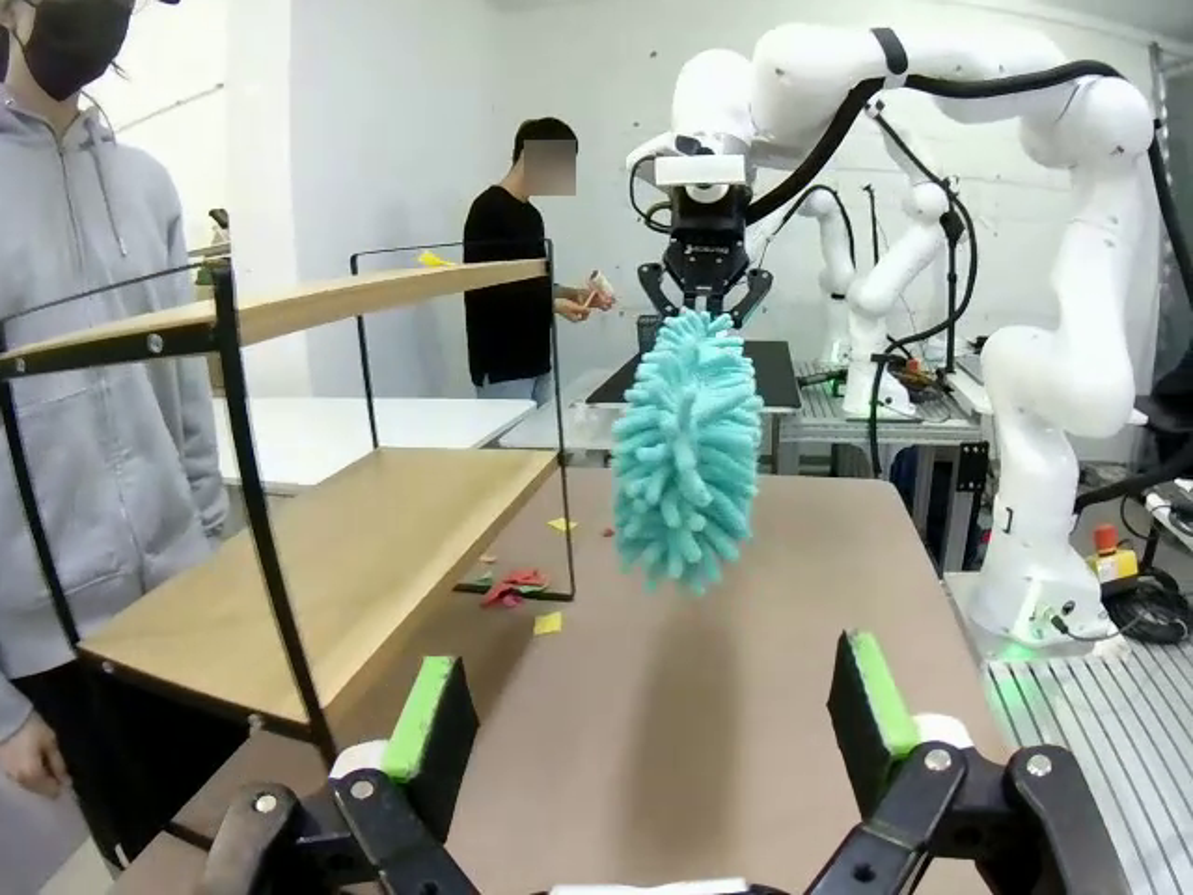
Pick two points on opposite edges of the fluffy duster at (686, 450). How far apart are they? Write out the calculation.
Physical size: about 6.1 cm
Endpoints: (616, 443), (755, 457)
Apparent size = sqrt((755 - 616)^2 + (457 - 443)^2) = 140 px
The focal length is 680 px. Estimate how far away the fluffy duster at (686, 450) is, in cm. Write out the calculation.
Distance = focal length * physical size / apparent size = 680 * 6.1 / 140 = 29.6 cm
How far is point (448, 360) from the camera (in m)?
2.644
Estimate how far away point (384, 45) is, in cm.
208.6
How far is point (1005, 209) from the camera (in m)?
2.796
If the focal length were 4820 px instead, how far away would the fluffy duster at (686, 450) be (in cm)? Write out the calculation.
Distance = focal length * physical size / apparent size = 4820 * 6.1 / 140 = 210.0 cm
